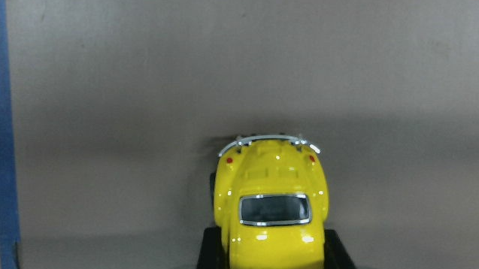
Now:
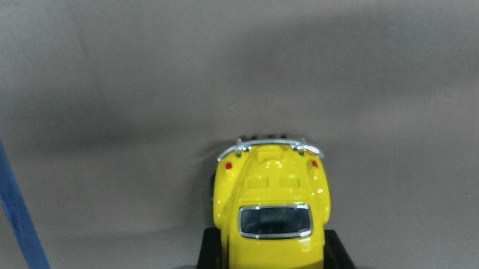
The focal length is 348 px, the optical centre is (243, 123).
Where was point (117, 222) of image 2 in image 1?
[94, 117]
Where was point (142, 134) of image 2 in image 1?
[141, 28]
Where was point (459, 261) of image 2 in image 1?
[424, 224]
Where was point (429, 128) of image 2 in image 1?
[408, 75]
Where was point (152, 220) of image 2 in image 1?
[129, 122]
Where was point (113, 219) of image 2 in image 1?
[91, 113]
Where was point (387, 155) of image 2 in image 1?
[367, 95]
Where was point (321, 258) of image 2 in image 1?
moved
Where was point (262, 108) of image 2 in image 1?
[260, 24]
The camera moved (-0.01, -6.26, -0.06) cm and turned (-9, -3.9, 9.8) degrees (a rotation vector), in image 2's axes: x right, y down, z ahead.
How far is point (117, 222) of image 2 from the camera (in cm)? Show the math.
In image 1: (94, 117)
Lens distortion: small
Corrected for the turn = (94, 117) rotated by (9, 3.9, -9.8) degrees = (116, 86)
Parallax in y = 86 - 222 = -136 px
Pixels from centre = 86 - 123 = -37 px
Depth = (focal length × move down - pixels from centre × move ahead) / parallax = (348 × (-6.26) - (-37) × (-0.06)) / (-136) = (-2178.48 - 2.22) / (-136) = -2180.7 / (-136) = 16.0 cm
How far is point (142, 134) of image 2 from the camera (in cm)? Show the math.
In image 1: (141, 28)
Lens distortion: small
Corrected for the turn = (141, 28) rotated by (9, 3.9, -9.8) degrees = (142, -13)
Parallax in y = -13 - 134 = -147 px
Pixels from centre = -13 - 123 = -136 px
Depth = (focal length × move down - pixels from centre × move ahead) / parallax = (348 × (-6.26) - (-136) × (-0.06)) / (-147) = (-2178.48 - 8.16) / (-147) = -2186.64 / (-147) = 14.9 cm
